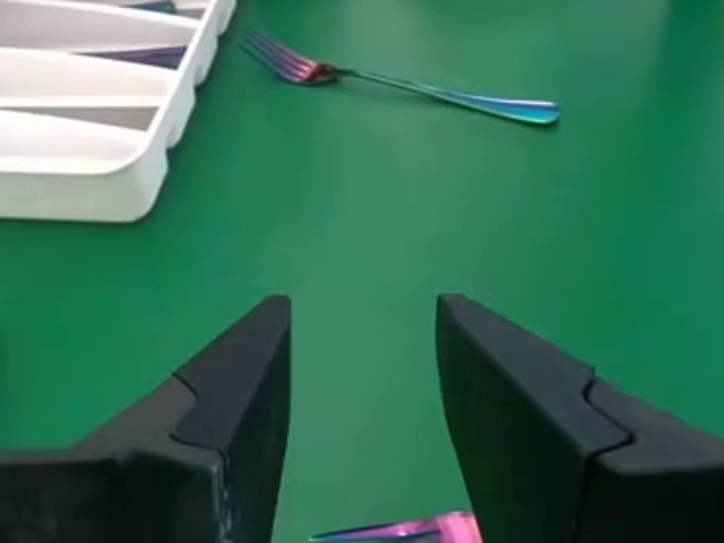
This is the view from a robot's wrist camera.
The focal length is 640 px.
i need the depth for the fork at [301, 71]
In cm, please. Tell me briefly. About 40.5 cm.
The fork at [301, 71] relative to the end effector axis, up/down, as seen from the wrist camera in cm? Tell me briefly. Roughly 0.5 cm up.
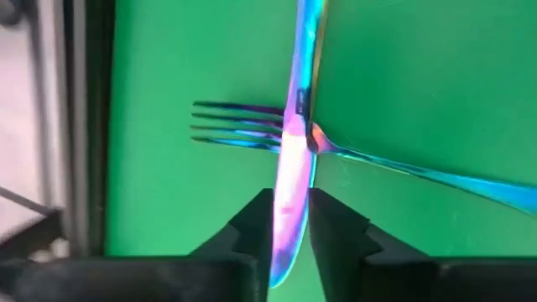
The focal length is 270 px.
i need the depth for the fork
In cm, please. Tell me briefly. About 11.9 cm.
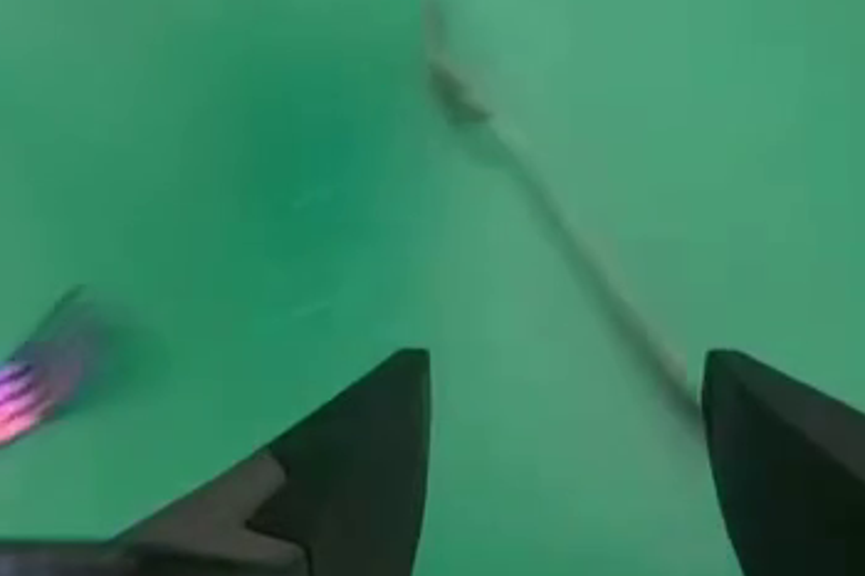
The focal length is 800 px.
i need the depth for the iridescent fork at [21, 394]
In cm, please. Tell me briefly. About 24.8 cm.
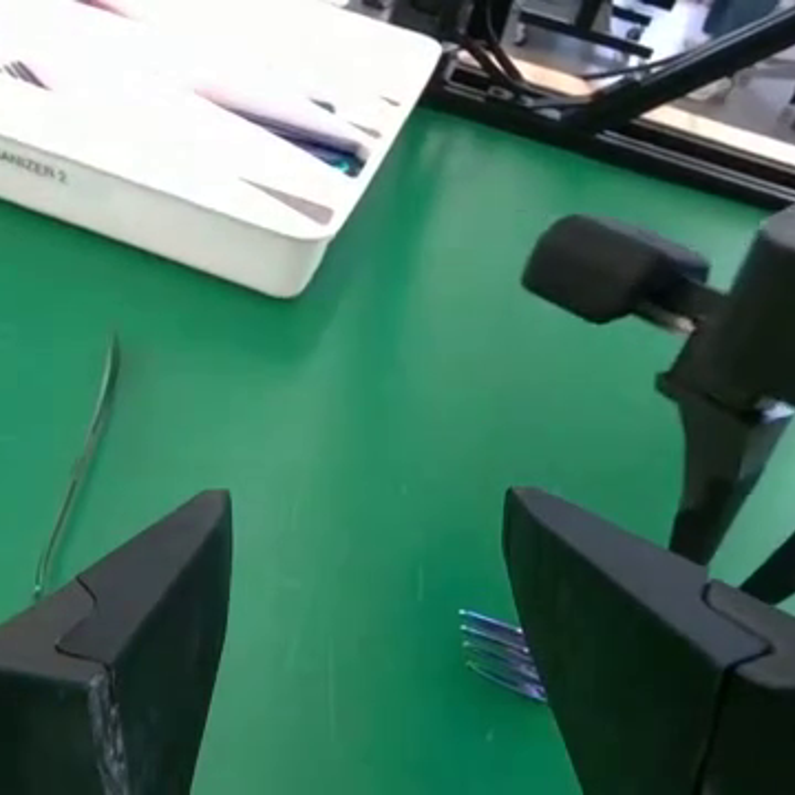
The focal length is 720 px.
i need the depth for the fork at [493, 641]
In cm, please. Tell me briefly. About 24.9 cm.
